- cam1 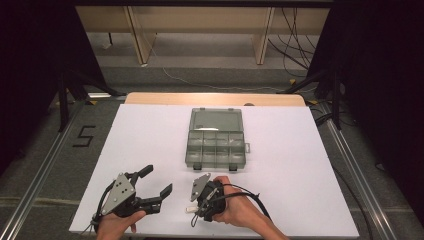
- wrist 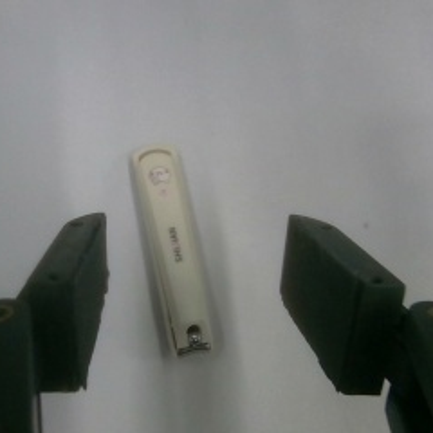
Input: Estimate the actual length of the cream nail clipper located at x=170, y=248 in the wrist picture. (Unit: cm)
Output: That's around 7.0 centimetres.
